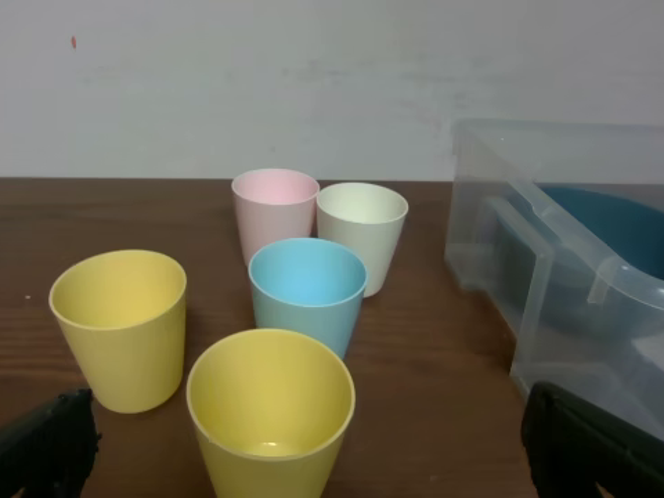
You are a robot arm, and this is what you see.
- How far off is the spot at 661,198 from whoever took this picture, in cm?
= 47.4
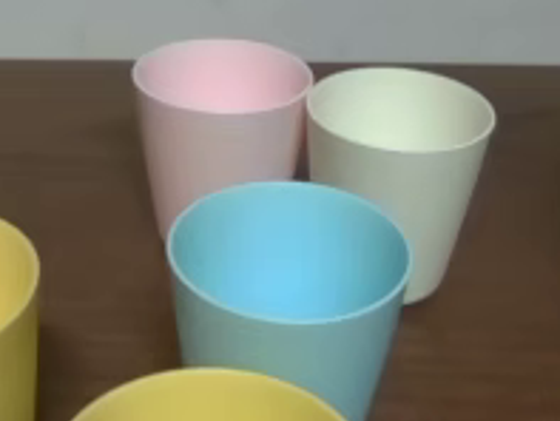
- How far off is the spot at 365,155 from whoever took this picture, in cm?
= 34.6
